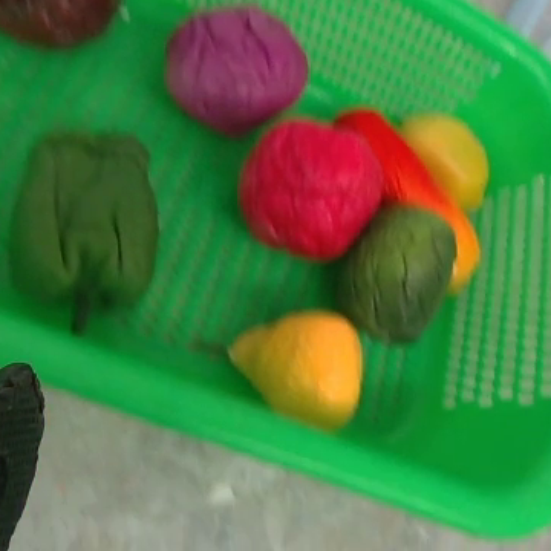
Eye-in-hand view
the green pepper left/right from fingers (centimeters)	9.4 to the left
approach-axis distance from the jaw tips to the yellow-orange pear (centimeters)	12.6
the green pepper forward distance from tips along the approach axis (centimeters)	12.9
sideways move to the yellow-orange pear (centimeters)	0.9 to the left
